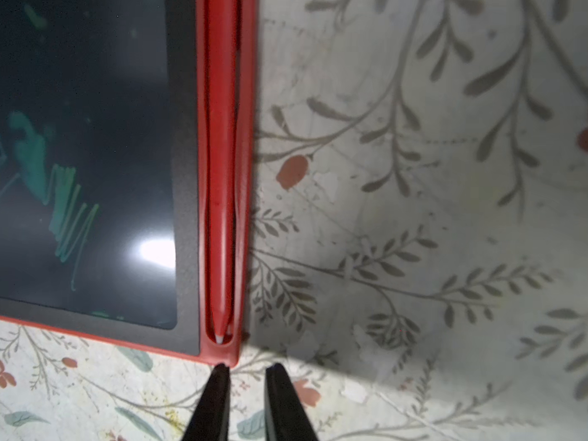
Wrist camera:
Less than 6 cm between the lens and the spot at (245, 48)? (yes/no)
no
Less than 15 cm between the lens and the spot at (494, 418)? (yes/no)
yes
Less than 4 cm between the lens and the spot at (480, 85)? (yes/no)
no
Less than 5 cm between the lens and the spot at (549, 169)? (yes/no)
no
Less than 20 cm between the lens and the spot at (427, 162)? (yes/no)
yes
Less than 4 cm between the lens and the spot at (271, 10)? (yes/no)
no
